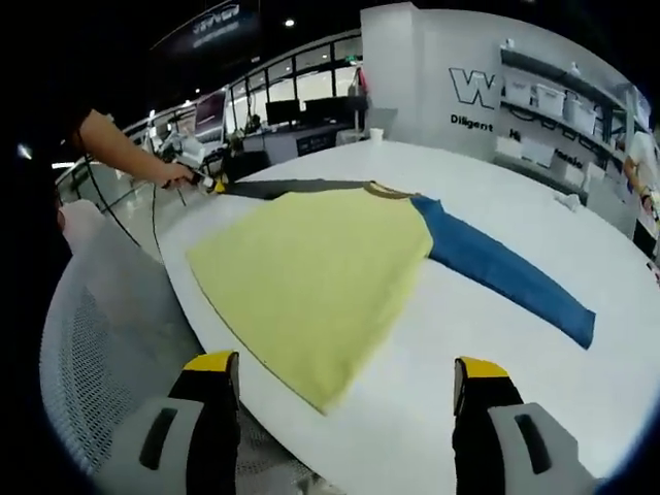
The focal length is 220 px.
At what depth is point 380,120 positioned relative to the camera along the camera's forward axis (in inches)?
82.06

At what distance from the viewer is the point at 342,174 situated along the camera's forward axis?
60.3cm

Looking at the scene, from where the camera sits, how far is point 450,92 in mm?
1769

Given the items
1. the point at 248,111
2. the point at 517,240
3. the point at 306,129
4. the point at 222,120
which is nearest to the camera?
the point at 517,240

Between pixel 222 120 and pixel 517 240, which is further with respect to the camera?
pixel 222 120

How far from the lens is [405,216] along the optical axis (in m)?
0.383

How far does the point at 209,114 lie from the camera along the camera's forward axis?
0.616 meters

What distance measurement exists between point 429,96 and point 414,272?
2.752 metres

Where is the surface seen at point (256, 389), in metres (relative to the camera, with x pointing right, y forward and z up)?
(-0.078, 0.162, -0.120)

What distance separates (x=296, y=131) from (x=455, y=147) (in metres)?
1.865

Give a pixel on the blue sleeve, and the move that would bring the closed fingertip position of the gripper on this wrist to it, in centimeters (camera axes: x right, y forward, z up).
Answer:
(505, 273), offset (22.6, 12.5, 3.2)

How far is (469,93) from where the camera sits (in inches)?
64.41

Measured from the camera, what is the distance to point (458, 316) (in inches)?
8.43

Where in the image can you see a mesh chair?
[93,340]

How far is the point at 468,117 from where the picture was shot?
1.824 metres

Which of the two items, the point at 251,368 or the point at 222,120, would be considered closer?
the point at 251,368

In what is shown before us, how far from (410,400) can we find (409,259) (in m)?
0.184

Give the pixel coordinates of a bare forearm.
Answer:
(119,150)

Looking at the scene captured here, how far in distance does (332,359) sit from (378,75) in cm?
293.5

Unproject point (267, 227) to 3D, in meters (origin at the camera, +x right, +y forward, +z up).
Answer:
(-0.136, 0.379, 0.055)
